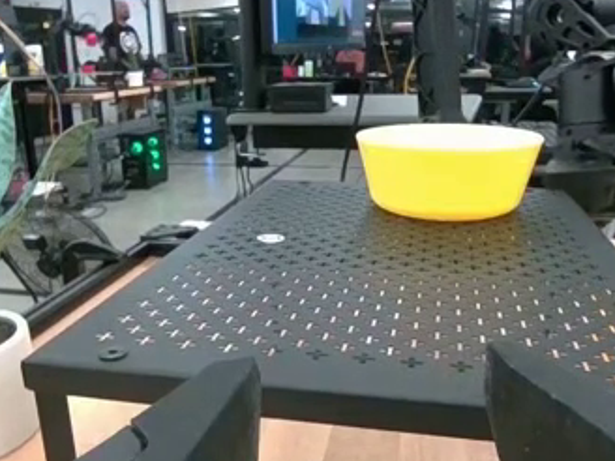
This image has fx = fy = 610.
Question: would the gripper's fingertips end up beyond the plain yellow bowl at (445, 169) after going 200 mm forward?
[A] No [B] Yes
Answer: A

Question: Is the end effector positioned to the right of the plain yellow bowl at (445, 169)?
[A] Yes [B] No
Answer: B

